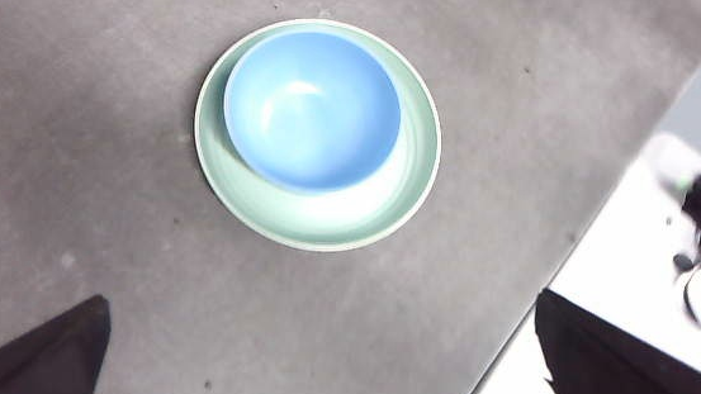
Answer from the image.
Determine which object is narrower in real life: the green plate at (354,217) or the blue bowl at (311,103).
blue bowl
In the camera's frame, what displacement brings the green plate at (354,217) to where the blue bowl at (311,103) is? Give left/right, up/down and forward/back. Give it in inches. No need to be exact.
left by 1, up by 4 and forward by 1
